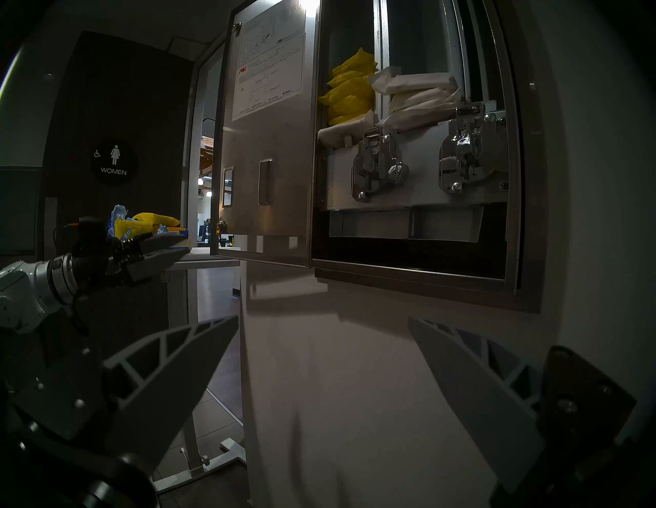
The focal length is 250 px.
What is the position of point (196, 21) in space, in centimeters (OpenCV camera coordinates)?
(-80.3, -145.9, 126.3)

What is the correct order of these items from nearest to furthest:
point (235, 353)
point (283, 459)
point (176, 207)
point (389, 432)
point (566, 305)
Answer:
point (566, 305)
point (389, 432)
point (283, 459)
point (176, 207)
point (235, 353)

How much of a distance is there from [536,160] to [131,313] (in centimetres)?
195.7

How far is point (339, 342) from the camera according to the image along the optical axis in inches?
17.15

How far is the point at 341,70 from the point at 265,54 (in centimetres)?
23.1

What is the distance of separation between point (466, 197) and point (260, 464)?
33.28 inches

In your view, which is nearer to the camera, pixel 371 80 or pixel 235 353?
pixel 371 80

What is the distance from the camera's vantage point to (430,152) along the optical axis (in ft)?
0.950

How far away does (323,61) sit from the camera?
15.49 inches

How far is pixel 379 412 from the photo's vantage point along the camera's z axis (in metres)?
0.381

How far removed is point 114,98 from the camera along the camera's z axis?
1280 mm

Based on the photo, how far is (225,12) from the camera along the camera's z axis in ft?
4.063

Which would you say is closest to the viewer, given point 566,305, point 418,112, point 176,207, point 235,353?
point 566,305

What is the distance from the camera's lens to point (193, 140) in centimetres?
174.0

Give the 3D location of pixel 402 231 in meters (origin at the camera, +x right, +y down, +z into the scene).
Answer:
(0.101, -0.026, 0.318)

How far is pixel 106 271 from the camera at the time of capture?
12.17 inches

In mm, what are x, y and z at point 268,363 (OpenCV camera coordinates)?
(-133, 269, 582)

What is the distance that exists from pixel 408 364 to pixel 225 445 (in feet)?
4.175

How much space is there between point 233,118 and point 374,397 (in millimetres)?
637

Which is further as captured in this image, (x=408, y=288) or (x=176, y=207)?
(x=176, y=207)

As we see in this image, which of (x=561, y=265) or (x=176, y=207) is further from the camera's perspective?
(x=176, y=207)

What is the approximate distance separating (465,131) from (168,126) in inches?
77.15

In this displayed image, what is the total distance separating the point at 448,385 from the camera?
0.080 m
